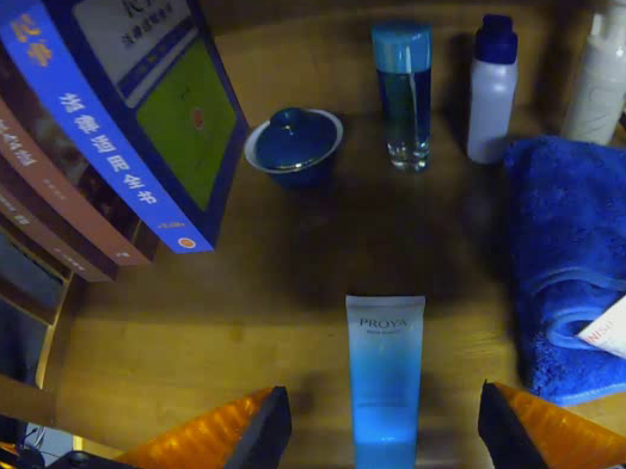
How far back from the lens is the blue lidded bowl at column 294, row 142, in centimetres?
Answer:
About 29.4 cm.
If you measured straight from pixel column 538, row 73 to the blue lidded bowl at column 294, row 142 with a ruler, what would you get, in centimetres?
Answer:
approx 23.0 cm
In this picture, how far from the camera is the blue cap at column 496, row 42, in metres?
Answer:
The blue cap at column 496, row 42 sits about 0.201 m away.
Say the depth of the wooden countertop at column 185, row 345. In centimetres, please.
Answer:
The depth is 26.3 cm.
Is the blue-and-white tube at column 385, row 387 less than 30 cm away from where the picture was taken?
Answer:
yes
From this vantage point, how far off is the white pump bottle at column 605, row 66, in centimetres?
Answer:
It's 18.4 cm away.
